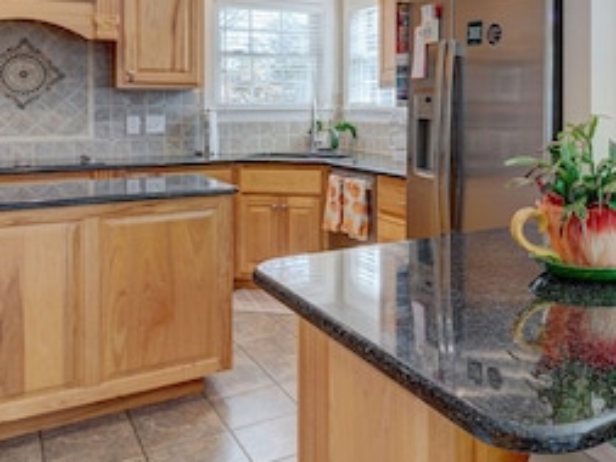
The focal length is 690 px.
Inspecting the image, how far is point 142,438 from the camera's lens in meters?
2.97

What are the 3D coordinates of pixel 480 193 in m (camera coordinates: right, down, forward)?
(0.72, -0.15, 2.78)

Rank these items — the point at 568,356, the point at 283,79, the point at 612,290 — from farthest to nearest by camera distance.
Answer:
the point at 283,79, the point at 612,290, the point at 568,356

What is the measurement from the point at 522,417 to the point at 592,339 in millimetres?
315

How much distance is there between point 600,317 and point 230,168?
12.5 feet

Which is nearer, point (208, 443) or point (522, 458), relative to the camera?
point (522, 458)

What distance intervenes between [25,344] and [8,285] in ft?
0.76

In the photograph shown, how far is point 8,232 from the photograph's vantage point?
2.83 meters

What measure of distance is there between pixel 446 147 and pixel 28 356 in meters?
1.78

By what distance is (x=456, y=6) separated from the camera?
2894 mm

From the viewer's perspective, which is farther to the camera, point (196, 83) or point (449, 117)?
point (196, 83)

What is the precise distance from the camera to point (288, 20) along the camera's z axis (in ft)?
17.6

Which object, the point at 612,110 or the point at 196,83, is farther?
the point at 196,83

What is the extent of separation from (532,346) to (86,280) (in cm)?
224

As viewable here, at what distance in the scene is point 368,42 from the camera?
513 cm

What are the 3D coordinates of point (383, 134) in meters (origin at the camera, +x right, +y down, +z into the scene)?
(0.57, -0.71, 5.06)

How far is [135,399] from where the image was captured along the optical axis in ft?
10.5

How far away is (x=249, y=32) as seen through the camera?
5.28 m

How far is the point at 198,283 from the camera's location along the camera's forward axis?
315 centimetres

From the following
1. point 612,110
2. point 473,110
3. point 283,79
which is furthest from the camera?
point 283,79

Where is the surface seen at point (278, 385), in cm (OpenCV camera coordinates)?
(-9, 67, 337)

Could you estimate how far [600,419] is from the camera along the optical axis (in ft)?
2.65

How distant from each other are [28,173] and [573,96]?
327 centimetres
